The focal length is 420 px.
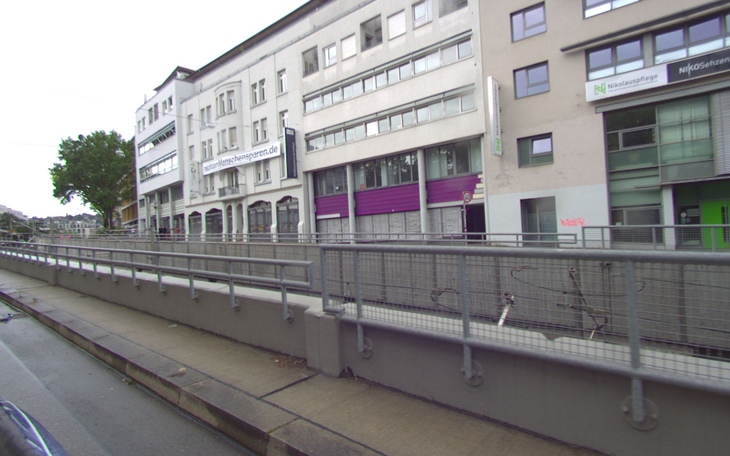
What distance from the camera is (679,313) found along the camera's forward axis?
28.2ft

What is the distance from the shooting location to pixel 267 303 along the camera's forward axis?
1837 cm

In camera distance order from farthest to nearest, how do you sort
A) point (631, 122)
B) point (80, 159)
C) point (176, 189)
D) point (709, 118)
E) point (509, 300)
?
point (80, 159) > point (176, 189) > point (631, 122) > point (709, 118) > point (509, 300)

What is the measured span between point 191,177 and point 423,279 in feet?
127

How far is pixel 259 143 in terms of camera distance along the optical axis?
1516 inches

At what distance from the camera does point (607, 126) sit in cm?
2008

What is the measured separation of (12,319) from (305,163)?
27241mm

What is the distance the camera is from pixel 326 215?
33.5 meters

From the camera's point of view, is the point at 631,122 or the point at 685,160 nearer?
the point at 685,160

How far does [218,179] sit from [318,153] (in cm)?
1507

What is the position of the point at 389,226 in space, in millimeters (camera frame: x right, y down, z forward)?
(1735, -84, 29462)

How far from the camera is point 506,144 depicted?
2285 centimetres

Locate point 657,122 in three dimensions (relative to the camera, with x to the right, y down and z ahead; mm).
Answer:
(13218, -4638, 18793)

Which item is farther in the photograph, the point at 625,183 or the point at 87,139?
the point at 87,139

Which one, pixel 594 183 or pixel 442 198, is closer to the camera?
pixel 594 183

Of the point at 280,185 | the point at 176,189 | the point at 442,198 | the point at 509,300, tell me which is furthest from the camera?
the point at 176,189

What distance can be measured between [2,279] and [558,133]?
23025mm

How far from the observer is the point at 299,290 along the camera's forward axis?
55.1 ft

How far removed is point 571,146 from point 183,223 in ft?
150

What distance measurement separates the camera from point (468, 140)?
25.1m

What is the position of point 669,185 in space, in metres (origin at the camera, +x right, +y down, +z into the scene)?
(13.59, -1.84, 18.55)

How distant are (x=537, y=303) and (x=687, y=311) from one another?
301cm

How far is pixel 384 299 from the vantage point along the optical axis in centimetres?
1381
